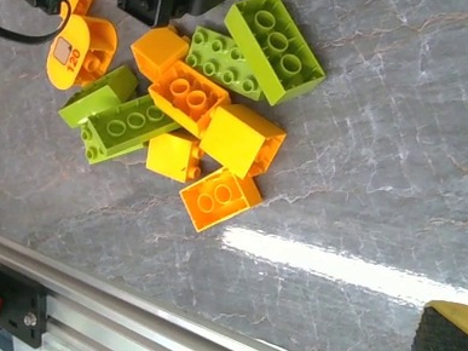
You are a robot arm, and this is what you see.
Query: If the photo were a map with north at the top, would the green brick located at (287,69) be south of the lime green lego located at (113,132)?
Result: no
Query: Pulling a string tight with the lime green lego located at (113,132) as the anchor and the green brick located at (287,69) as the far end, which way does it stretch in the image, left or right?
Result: right
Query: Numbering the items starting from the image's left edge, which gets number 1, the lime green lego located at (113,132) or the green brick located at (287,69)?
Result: the lime green lego
